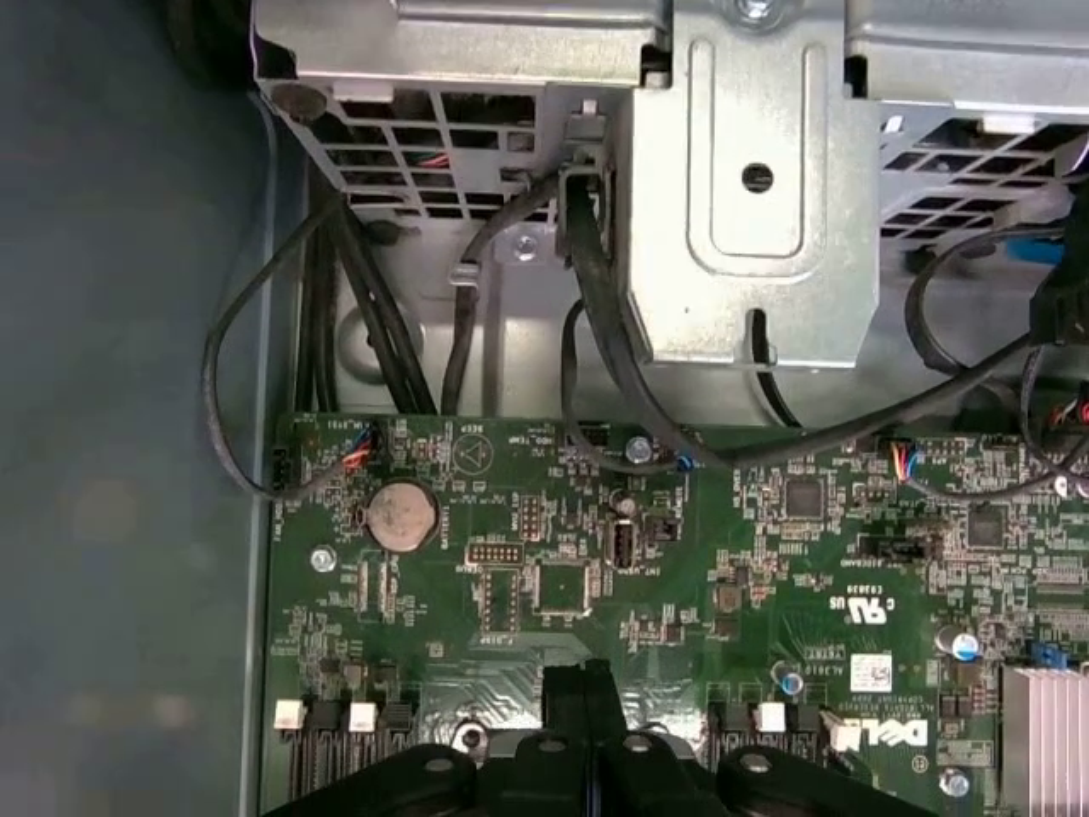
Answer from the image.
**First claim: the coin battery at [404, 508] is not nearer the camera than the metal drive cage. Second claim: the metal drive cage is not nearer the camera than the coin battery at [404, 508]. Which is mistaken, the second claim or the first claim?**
The second claim.

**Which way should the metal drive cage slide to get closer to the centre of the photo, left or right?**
Left.

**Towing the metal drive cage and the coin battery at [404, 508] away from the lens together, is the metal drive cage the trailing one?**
Yes.

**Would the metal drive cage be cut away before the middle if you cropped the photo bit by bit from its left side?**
No.

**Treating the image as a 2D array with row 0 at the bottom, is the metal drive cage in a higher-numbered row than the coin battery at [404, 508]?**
Yes.

